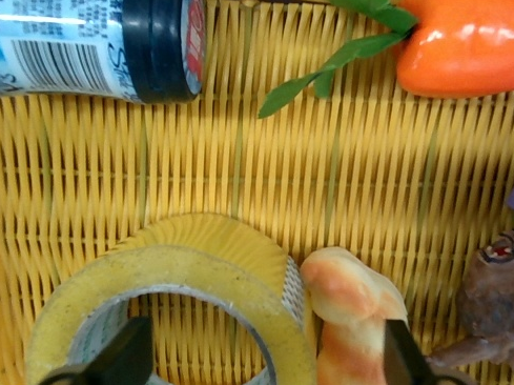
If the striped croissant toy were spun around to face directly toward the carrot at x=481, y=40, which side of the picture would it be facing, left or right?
right
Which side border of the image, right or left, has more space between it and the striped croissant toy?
left
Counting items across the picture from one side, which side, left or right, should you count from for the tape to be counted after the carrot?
right
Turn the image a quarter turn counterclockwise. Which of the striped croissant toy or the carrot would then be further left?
the carrot
